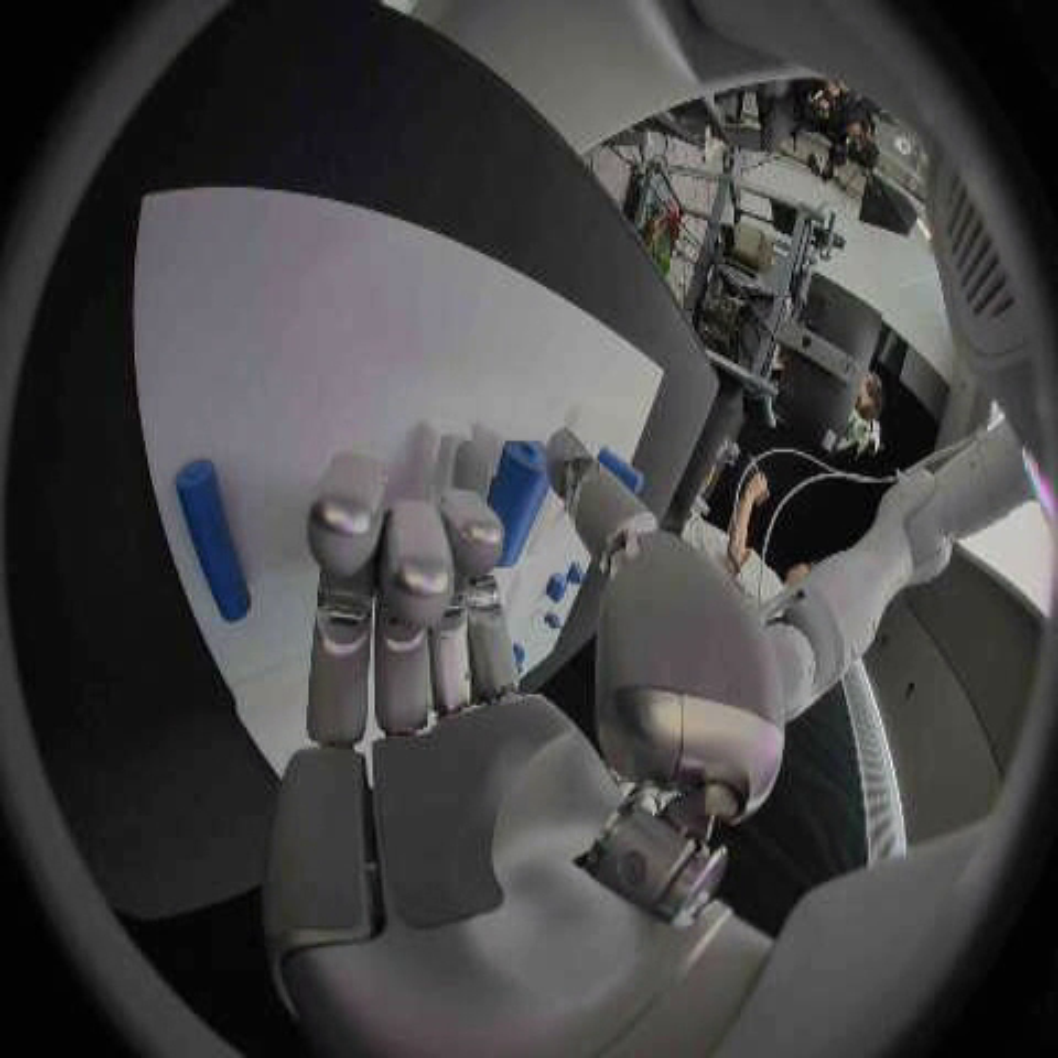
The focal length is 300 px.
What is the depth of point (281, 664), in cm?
11.7
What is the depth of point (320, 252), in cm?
6.5
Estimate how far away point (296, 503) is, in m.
0.10
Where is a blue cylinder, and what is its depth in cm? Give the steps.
Position in the image: (519, 486)
Edges: (490, 494), (538, 510)
Size in the image = √((538 − 490)² + (510 − 494)²) = 51 px
Physical size ≈ 2.6 cm
Depth = focal length × physical size / size in the image = 300 × 2.6 / 51 = 15.3 cm
